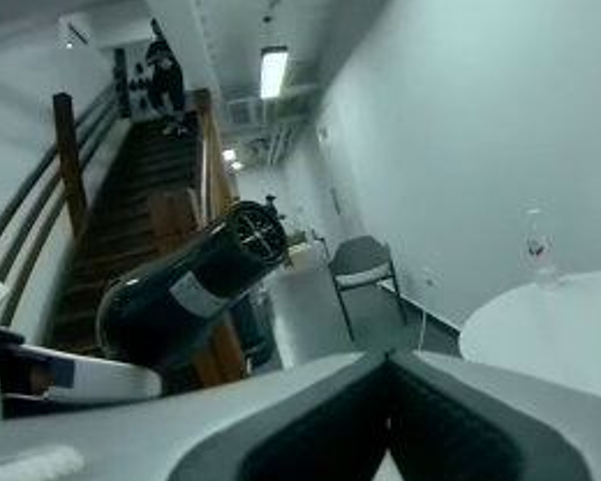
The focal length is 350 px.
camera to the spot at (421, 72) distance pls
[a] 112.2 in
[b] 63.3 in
[b]
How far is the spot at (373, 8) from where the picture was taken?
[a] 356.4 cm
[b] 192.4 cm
[b]
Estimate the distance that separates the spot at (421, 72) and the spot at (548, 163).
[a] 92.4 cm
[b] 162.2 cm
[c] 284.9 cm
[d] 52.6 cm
[a]
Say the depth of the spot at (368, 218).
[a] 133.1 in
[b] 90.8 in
[a]
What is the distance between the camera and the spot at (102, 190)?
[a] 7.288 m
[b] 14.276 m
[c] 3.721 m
[c]
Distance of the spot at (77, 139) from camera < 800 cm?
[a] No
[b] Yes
[b]
